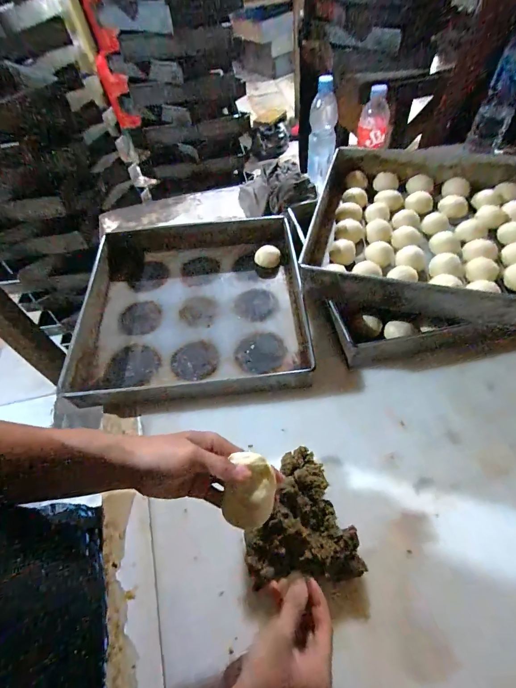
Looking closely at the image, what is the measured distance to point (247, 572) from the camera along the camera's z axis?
0.42m

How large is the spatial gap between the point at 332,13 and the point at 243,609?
197.5 cm

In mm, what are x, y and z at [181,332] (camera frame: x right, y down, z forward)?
(-151, -22, 653)

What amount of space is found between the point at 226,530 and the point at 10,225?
3.885 feet

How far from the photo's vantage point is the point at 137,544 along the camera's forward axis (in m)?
0.45

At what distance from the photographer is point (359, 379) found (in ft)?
1.79

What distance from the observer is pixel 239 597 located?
40.3cm

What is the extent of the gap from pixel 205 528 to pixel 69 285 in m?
1.21

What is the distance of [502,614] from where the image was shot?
378 millimetres

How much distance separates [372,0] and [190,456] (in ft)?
5.54

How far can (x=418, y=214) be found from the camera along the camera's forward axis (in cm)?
69.2

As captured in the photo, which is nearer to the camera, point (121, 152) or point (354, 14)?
point (354, 14)

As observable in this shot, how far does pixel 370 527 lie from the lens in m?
0.44

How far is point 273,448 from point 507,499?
0.31 metres

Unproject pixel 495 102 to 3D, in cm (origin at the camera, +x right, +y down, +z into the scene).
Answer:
(62.4, -63.5, 87.0)

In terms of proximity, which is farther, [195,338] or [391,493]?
[195,338]

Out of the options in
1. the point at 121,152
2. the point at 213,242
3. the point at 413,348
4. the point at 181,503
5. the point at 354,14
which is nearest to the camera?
the point at 181,503

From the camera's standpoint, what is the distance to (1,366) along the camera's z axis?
6.724 feet

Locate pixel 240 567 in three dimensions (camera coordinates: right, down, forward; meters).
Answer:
(-0.023, 0.285, 0.423)

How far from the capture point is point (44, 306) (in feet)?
4.59

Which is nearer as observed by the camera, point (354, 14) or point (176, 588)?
point (176, 588)

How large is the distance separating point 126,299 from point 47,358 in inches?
35.86

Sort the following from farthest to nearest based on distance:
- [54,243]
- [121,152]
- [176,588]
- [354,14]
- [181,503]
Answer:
[121,152], [354,14], [54,243], [181,503], [176,588]
